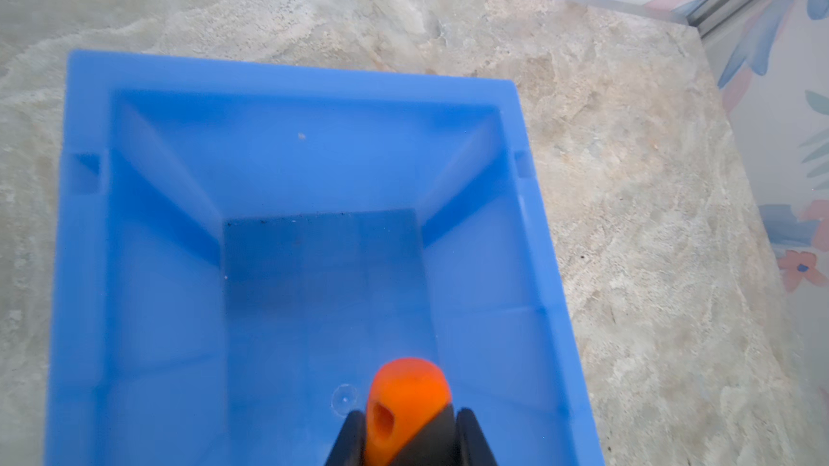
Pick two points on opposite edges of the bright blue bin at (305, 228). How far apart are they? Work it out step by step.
Physical span ≈ 15.1 cm
Edge pixels: (54, 287), (561, 287)
Span in pixels = 561 - 54 = 507 px
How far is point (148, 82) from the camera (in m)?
0.097
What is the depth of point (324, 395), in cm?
18.9
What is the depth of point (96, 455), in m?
0.076
